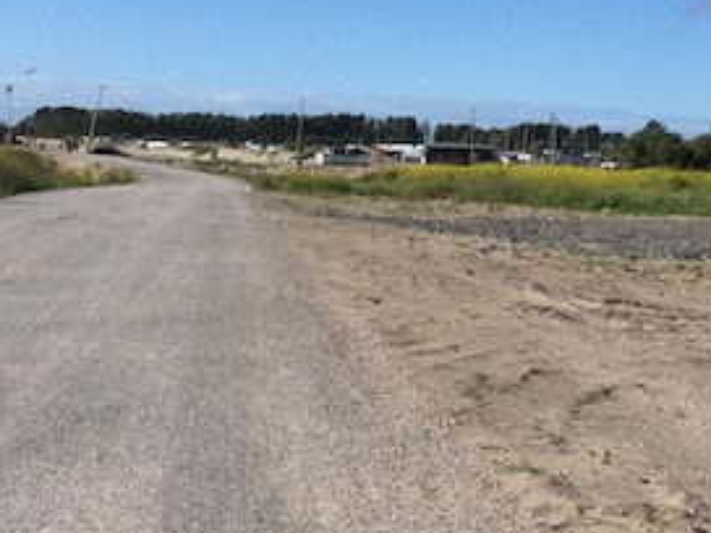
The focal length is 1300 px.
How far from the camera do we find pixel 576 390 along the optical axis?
9864mm

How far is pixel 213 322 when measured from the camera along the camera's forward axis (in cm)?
1254

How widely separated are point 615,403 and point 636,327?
15.1 ft

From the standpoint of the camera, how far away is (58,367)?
988 centimetres

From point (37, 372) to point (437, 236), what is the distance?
2071 centimetres

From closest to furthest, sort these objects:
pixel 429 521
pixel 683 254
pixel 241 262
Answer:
pixel 429 521 → pixel 241 262 → pixel 683 254

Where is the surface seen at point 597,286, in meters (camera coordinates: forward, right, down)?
(18.55, 3.49, 0.29)

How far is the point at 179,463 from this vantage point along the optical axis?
23.5 ft

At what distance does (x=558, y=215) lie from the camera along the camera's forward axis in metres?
47.5

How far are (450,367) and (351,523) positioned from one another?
4787mm

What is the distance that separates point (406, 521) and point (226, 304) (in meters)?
7.98

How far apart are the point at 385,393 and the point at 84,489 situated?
10.6ft

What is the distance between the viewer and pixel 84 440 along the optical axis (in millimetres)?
7652

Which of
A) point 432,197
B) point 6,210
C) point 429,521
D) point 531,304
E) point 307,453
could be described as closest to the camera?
point 429,521

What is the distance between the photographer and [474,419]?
8736mm

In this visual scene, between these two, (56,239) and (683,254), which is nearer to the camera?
(56,239)

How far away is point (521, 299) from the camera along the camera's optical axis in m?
16.2

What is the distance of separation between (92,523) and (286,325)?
6654 mm

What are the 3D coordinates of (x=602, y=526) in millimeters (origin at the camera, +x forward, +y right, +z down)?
(6234, 1192, 1254)

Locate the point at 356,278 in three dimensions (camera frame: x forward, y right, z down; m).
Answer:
(18.11, 0.02, 0.16)

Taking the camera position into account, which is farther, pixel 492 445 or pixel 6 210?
pixel 6 210

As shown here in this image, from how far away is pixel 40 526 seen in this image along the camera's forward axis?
599 cm

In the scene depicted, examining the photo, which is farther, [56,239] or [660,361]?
[56,239]
